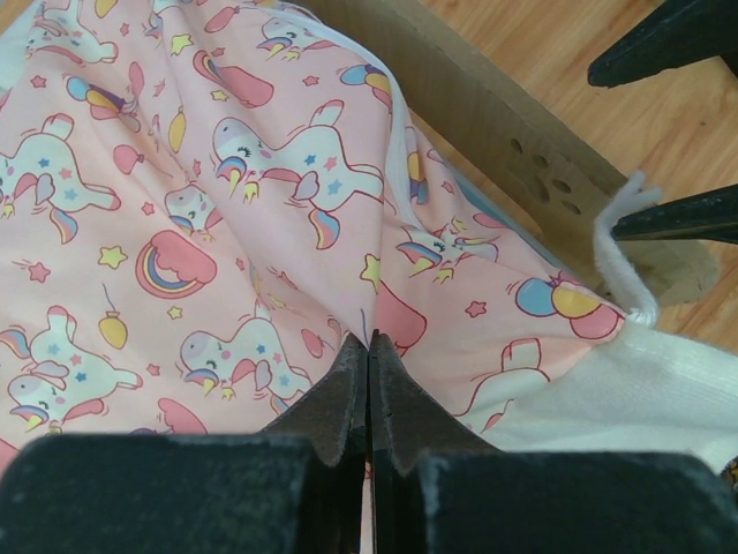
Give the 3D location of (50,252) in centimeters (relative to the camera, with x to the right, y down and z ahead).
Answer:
(-14.3, -1.1, 22.3)

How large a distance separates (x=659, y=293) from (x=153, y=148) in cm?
25.5

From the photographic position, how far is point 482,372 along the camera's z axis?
139 mm

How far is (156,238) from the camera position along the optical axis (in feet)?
0.721

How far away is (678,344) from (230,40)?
19.8 cm

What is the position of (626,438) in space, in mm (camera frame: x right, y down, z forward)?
(77, 48, 146)

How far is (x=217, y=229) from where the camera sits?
21.4 centimetres

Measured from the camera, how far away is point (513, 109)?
0.240 meters

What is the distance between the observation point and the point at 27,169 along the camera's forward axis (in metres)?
0.231

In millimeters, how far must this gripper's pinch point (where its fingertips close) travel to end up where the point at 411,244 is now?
37

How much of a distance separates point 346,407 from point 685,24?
0.143m

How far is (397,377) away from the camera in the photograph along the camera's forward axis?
0.103 metres

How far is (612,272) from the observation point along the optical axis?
0.514 ft

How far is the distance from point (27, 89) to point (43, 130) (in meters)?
0.025

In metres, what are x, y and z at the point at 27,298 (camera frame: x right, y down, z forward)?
(-0.153, 0.010, 0.223)

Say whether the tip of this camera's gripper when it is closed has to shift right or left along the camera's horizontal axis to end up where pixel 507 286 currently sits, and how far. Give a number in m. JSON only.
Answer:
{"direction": "right", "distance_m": 0.040}

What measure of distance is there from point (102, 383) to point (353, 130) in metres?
0.157

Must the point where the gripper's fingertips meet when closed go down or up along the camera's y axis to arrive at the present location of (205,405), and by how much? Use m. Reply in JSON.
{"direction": "down", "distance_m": 0.037}

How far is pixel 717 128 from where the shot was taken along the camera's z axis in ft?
1.229

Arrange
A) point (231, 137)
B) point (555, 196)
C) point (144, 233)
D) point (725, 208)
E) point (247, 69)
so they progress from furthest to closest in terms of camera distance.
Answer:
point (555, 196) → point (144, 233) → point (247, 69) → point (231, 137) → point (725, 208)

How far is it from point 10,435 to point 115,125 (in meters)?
0.147

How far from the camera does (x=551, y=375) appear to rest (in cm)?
13.5

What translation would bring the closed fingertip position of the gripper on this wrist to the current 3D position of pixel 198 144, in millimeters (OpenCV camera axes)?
(-62, -66, 31)

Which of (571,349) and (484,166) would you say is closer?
(571,349)

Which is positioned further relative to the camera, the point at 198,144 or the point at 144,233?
the point at 144,233

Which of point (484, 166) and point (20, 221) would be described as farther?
point (484, 166)

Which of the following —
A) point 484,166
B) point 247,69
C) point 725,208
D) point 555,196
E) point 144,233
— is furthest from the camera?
point 484,166
